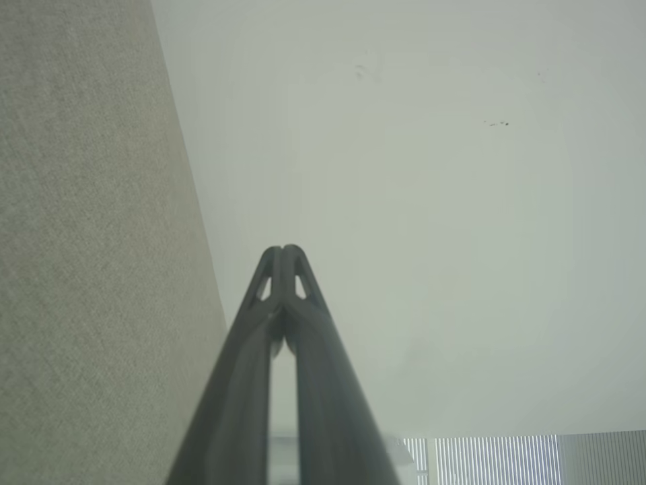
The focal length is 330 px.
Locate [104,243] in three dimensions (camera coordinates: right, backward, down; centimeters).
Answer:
(-14.9, -21.4, 0.1)

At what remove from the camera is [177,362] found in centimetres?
32.9

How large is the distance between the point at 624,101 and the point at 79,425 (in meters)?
0.865

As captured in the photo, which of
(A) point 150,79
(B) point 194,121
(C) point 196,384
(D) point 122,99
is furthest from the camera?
(B) point 194,121

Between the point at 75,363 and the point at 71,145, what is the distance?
0.429 feet

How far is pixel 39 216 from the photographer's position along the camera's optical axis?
0.159 m

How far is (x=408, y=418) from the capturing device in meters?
1.032

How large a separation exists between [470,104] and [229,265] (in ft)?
1.915

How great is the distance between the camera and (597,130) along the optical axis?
2.101 ft

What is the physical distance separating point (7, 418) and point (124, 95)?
223 mm

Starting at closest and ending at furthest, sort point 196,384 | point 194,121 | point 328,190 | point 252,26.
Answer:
point 196,384
point 252,26
point 194,121
point 328,190

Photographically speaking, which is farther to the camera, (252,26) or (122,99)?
(252,26)

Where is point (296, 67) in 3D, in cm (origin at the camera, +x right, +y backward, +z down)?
(-4.4, -53.2, -28.9)

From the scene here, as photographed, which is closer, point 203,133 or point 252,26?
point 252,26

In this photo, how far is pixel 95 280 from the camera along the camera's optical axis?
0.205m

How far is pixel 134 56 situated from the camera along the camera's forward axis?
10.29 inches

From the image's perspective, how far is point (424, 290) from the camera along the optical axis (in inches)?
33.46

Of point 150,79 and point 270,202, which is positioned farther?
point 270,202

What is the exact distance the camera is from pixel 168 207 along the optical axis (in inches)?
12.52

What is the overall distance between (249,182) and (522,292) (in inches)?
28.70

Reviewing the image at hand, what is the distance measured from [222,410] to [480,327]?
39.72 inches

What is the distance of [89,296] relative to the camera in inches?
7.83

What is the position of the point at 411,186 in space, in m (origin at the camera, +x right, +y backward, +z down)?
(0.177, -0.679, -0.115)
